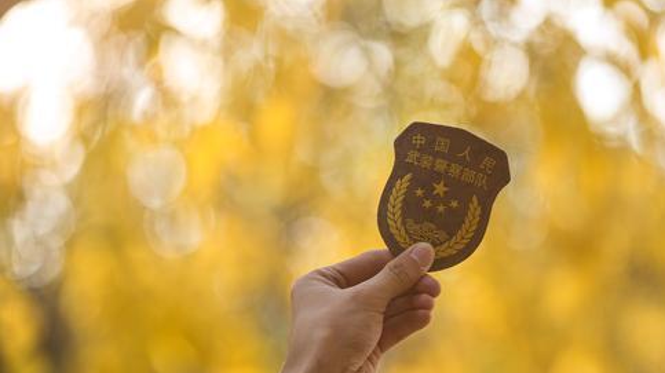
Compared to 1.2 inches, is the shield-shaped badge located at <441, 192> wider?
Yes
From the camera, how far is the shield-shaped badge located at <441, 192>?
The depth is 93.4 centimetres.
